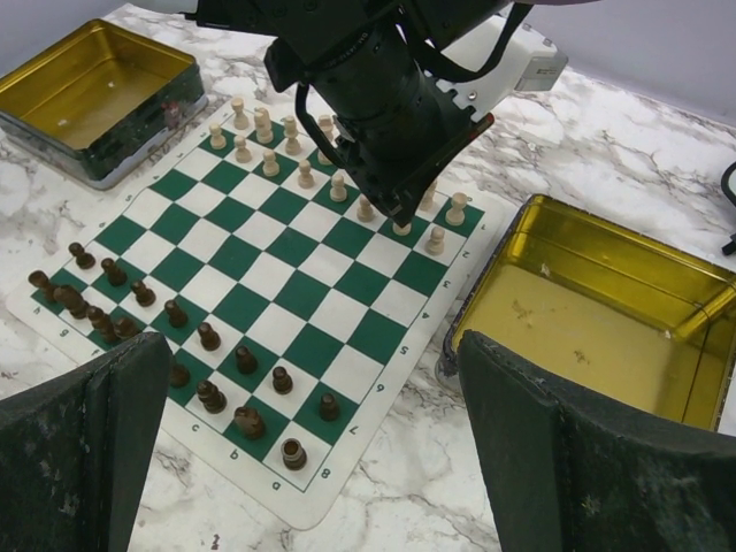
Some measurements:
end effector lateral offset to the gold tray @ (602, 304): 9 in to the right
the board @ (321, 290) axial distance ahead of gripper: 7 in
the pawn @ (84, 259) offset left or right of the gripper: 9 in to the left
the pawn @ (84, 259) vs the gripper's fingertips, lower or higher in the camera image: higher
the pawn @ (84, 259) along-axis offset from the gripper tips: 9 in
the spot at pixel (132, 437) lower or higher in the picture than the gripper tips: lower
